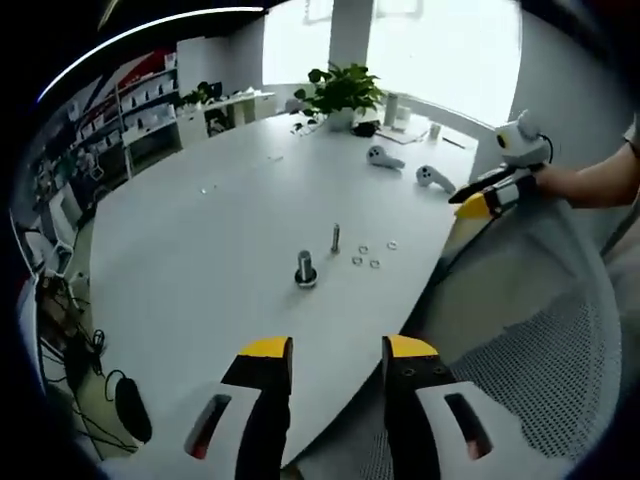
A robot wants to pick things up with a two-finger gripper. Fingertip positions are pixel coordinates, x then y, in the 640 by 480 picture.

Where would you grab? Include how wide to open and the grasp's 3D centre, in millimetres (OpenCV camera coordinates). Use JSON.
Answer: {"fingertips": [[294, 257], [317, 280]], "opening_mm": 55, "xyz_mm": [-43, 37, 314]}

